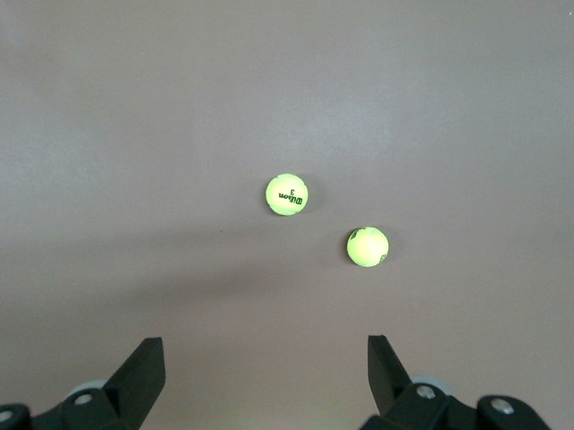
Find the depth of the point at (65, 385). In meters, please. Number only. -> 0.648
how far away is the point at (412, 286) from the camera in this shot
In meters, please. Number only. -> 0.640
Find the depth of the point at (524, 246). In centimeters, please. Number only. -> 63.4
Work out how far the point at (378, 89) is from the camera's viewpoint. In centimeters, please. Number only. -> 59.1
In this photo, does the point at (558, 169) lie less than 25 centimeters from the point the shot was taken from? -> no
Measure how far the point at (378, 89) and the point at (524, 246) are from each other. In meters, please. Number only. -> 0.395
